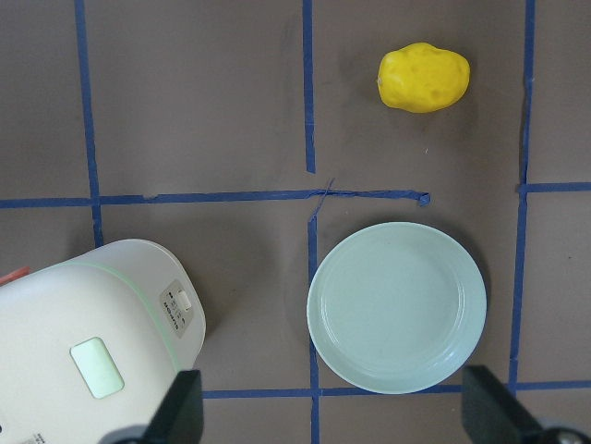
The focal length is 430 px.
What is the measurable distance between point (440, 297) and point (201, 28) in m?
0.399

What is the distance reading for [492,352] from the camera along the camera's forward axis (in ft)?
1.666

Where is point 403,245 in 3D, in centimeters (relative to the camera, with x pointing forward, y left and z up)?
(47.8, -11.4, -3.0)

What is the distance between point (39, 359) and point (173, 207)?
213mm

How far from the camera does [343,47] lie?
0.458 m

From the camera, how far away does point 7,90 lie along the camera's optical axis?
0.466 m

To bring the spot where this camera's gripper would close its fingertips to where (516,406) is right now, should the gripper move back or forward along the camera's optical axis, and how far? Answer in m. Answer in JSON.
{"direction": "back", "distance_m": 0.042}

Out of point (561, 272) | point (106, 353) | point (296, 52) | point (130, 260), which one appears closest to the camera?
point (106, 353)

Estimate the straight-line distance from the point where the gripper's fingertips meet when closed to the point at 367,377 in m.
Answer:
0.365

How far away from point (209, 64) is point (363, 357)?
1.225 feet

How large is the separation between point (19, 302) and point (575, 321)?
56.8cm

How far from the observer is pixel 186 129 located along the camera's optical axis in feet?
1.549

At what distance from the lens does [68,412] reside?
0.320 metres

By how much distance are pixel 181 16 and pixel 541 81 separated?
0.395 m

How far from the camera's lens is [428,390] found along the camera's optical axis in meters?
0.516

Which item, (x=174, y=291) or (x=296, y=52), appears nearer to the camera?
(x=174, y=291)

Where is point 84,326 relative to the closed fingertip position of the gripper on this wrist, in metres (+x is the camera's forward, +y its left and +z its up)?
(0.154, 0.171, -0.019)

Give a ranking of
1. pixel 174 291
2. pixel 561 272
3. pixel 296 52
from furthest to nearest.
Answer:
pixel 561 272 → pixel 296 52 → pixel 174 291

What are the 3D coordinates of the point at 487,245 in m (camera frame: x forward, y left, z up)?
(0.489, -0.213, -0.030)

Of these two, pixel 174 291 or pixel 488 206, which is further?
pixel 488 206

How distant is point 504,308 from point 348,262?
195 millimetres

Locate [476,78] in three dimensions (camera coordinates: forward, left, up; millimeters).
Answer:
(462, -191, 153)

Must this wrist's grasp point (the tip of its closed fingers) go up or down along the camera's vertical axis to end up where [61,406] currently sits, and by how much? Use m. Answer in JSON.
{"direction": "down", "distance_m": 0.081}

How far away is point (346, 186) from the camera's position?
1.577 ft

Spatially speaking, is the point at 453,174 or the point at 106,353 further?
the point at 453,174

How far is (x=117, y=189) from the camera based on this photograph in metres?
0.483

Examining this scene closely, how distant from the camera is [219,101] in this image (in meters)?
0.467
